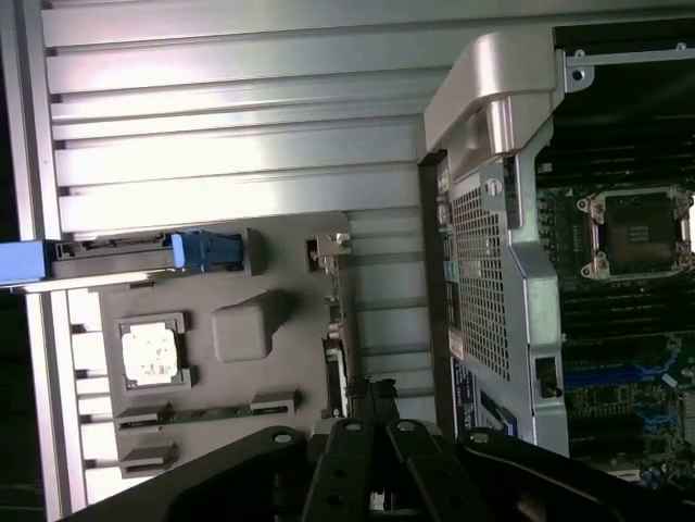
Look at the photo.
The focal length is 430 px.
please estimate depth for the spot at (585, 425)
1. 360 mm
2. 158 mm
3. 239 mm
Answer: 1. 360 mm
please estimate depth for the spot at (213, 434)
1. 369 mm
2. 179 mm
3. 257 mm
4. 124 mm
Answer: 1. 369 mm
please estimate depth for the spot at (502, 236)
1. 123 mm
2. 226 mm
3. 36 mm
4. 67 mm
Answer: 2. 226 mm
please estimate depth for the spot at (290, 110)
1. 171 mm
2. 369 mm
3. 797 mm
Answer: 2. 369 mm
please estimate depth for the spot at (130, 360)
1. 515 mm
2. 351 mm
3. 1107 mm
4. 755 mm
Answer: 2. 351 mm
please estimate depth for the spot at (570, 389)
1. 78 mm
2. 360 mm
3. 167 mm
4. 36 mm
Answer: 2. 360 mm
